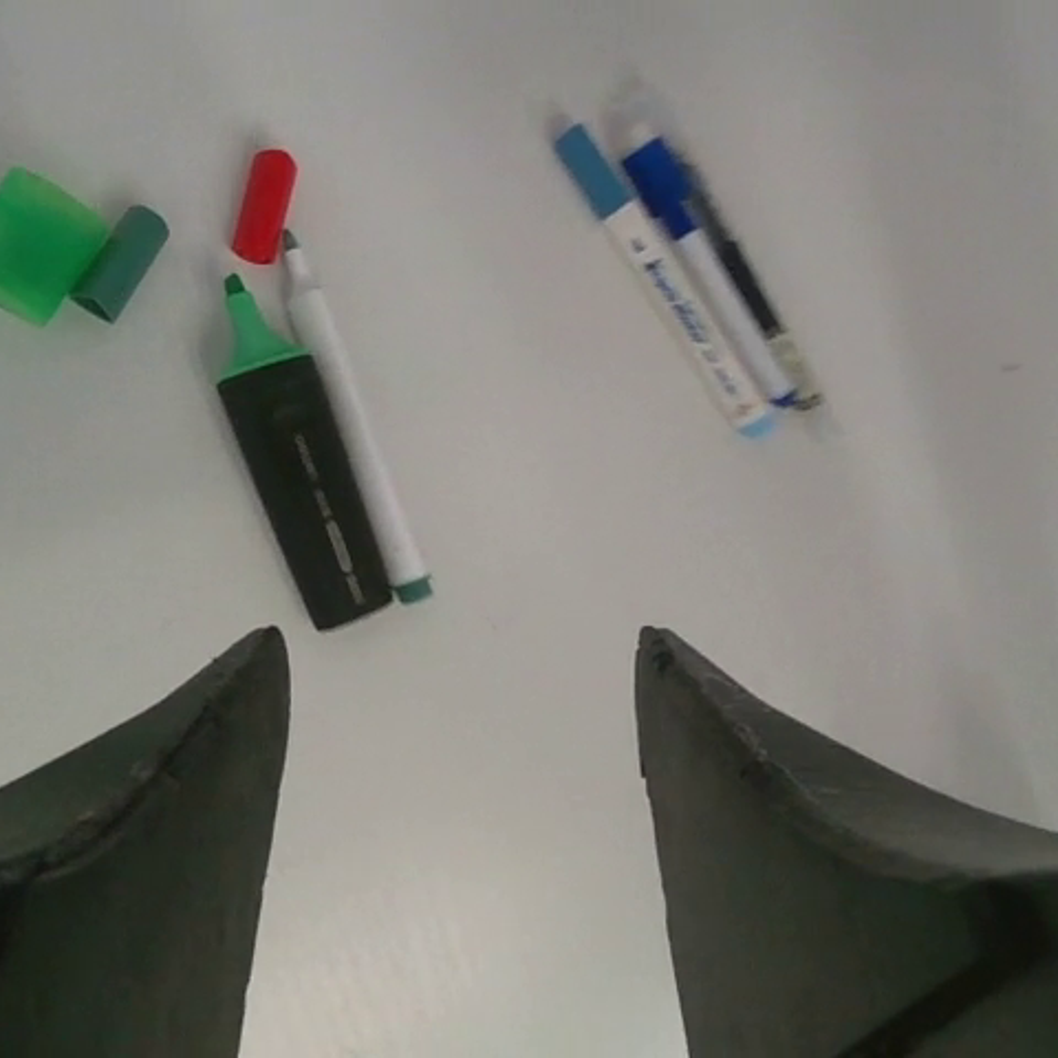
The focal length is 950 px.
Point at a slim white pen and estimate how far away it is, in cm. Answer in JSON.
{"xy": [307, 309], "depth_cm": 26.5}
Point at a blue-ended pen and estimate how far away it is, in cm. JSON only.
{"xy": [737, 395], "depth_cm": 32.8}
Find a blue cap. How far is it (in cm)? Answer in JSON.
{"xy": [587, 166], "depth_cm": 31.0}
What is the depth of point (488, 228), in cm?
30.0
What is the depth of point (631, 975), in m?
0.300
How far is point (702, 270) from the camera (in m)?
0.326
